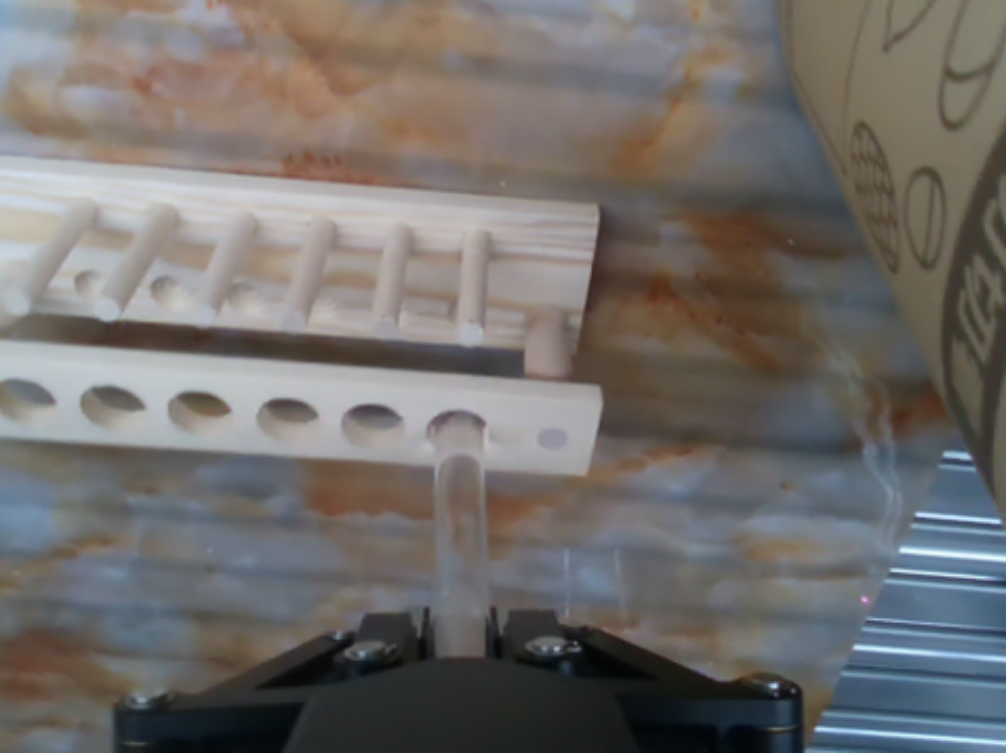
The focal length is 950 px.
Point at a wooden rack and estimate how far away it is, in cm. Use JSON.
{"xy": [238, 406], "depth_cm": 31.8}
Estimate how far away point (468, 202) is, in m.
0.351
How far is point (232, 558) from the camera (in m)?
0.487
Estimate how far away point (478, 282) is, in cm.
32.5
